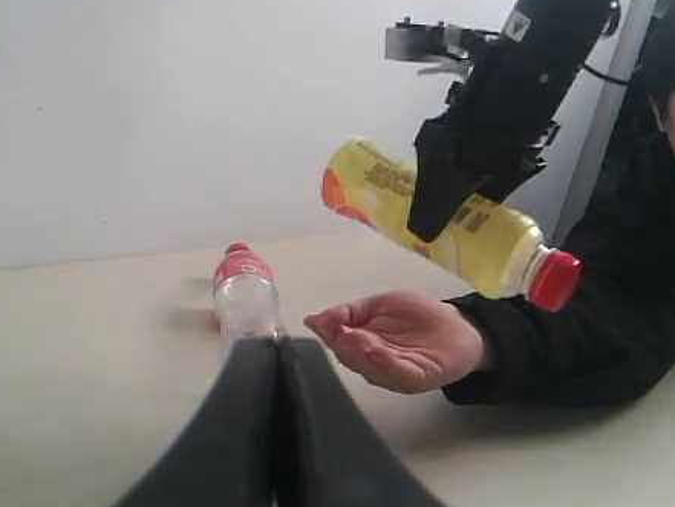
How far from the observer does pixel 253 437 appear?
8.8cm

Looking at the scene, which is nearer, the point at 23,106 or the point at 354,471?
the point at 354,471

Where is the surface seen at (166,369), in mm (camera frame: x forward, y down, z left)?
(634, 98, 144)

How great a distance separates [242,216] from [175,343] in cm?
30.2

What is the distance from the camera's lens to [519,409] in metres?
0.678

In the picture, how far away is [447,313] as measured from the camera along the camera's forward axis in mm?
549

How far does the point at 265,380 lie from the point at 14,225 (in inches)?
28.59

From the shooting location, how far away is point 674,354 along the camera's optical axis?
73.4 centimetres

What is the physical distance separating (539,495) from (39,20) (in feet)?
1.925

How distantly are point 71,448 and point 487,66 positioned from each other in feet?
1.199

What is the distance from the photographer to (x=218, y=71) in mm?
839

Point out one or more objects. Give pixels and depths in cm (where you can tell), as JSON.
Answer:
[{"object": "clear bottle", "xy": [247, 296]}, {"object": "yellow bottle", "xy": [495, 251], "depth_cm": 44.4}]

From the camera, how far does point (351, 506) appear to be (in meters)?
0.075

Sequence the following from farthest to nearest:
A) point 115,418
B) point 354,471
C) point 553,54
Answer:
1. point 115,418
2. point 553,54
3. point 354,471

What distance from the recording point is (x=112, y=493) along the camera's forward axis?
0.482 meters

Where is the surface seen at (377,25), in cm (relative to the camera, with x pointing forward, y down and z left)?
(97.5, -29.8, -5.2)

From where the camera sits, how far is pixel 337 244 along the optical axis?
1.046 meters

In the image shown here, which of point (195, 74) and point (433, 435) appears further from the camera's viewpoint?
point (195, 74)
